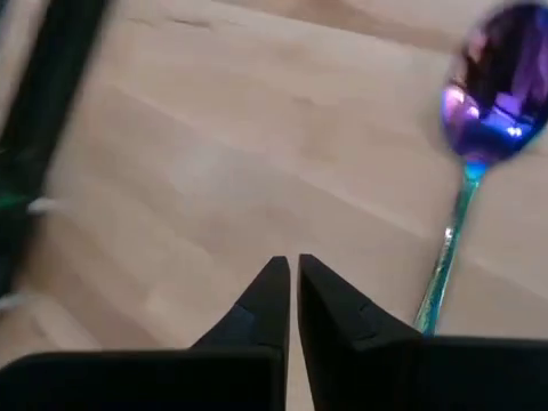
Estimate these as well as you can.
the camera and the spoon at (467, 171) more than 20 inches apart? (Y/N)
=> N
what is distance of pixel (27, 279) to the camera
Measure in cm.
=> 34.5
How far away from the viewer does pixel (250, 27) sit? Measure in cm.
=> 24.2
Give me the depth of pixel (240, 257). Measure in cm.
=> 23.1
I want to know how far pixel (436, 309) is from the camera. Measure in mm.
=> 177
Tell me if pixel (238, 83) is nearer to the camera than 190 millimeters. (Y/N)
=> N
